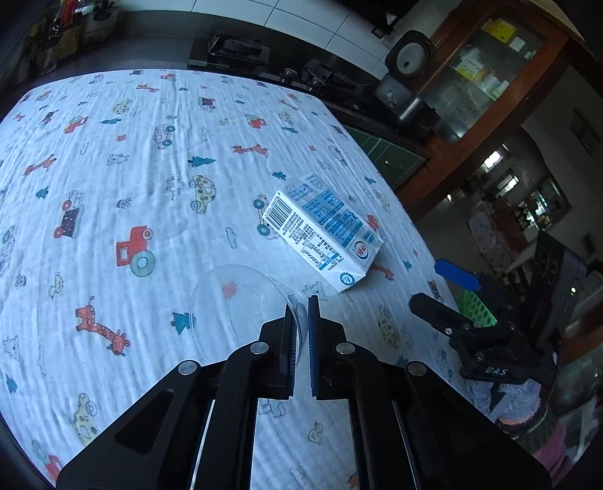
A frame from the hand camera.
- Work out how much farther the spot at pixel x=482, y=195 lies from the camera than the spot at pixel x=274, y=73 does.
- 3606 millimeters.
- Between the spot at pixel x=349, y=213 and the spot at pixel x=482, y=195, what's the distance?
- 5856 millimeters.
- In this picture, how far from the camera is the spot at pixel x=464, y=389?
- 231 millimeters.
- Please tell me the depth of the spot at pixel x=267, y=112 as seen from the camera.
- 368 millimeters.
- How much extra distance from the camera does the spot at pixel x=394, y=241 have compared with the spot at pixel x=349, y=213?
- 90 millimeters.
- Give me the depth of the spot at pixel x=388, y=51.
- 898 millimeters.
